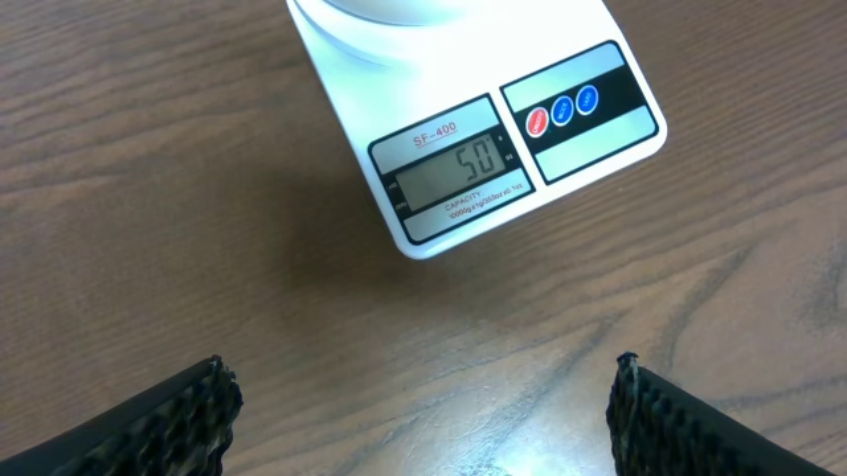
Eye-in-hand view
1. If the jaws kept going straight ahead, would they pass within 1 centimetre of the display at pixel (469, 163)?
no
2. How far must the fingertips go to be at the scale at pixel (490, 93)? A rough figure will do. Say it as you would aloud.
sixteen centimetres
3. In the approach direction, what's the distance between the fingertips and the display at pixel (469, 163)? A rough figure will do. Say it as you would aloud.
fourteen centimetres
